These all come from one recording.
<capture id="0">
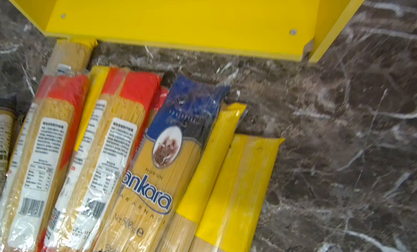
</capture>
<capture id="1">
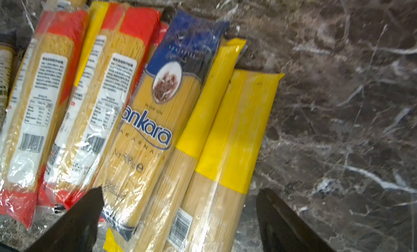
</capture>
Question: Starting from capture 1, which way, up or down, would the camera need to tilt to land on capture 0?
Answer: up

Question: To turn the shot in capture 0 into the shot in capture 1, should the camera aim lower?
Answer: yes

